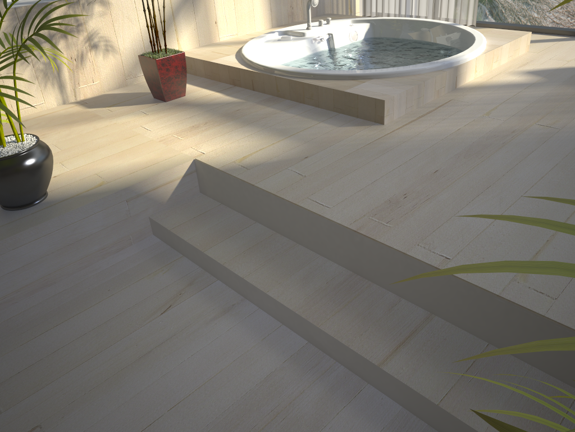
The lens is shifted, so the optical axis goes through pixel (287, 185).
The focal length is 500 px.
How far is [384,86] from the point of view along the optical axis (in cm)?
254

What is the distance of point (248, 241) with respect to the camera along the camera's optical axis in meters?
1.92

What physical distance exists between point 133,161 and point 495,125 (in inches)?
65.9

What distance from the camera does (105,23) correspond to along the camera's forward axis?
314cm

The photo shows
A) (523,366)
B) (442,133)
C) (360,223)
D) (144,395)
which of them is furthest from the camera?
(442,133)

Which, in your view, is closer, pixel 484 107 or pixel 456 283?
pixel 456 283

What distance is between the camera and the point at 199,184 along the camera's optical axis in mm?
2277

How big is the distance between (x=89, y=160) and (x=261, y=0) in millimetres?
2253

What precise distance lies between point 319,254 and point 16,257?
1.10 meters

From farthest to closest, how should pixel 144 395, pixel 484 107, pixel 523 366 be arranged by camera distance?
1. pixel 484 107
2. pixel 144 395
3. pixel 523 366

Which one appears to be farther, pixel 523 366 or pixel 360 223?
pixel 360 223

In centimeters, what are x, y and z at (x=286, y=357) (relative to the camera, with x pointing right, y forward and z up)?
(0, 153, -52)

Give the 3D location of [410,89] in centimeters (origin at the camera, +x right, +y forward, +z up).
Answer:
(62, 248, 48)

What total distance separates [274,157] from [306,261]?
57 cm

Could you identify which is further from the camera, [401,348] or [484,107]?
[484,107]

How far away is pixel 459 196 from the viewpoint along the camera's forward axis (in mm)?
1775

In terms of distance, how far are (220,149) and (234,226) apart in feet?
1.45

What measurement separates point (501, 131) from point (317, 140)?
2.72ft

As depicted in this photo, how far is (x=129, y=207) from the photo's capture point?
2.07 m

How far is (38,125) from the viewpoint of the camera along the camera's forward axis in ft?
9.09

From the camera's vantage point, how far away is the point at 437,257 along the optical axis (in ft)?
4.85

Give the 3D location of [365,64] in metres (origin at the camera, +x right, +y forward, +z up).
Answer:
(0.52, 3.30, 0.80)

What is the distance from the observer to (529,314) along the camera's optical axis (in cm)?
126
